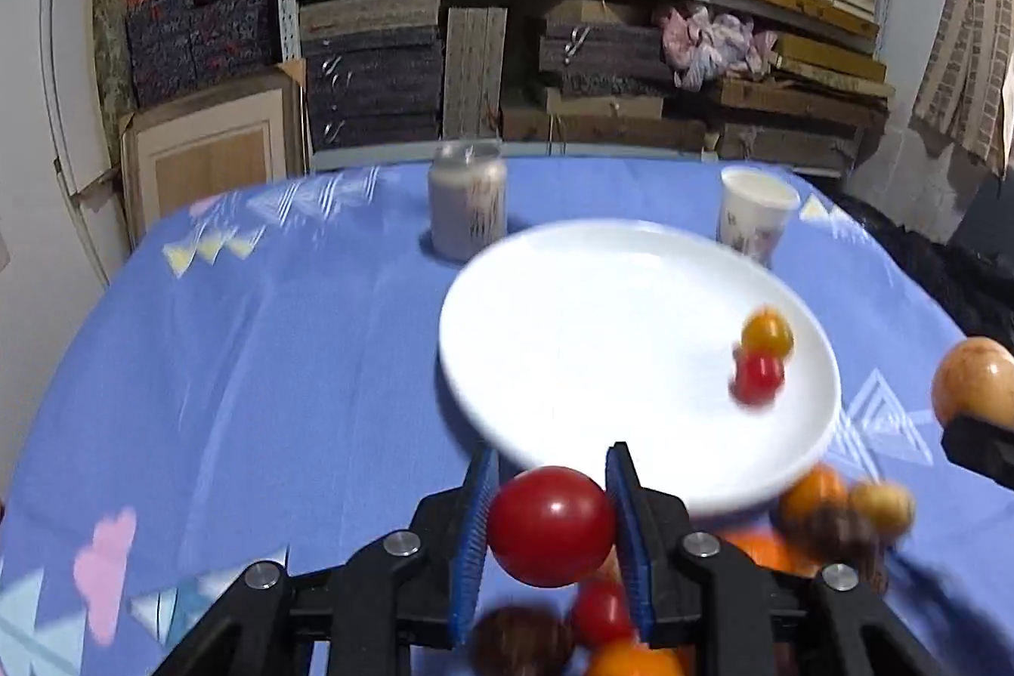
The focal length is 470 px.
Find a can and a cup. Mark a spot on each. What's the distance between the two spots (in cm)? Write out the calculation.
Can: at (465, 177), depth ≈ 33.2 cm
Cup: at (759, 205), depth ≈ 33.6 cm
Difference in the image plane ≈ 23.3 cm
Depth difference = 33.6 - 33.2 = 0.4 cm
Distance = sqrt(difference in the image plane^2 + depth difference^2) = sqrt(23.3^2 + 0.4^2) = 23.3 cm
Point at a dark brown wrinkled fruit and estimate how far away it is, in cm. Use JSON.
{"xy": [520, 648], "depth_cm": 15.0}
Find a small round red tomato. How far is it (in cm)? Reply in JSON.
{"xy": [549, 518], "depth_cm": 9.3}
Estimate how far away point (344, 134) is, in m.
1.148
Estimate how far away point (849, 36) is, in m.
1.073
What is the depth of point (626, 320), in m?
0.326
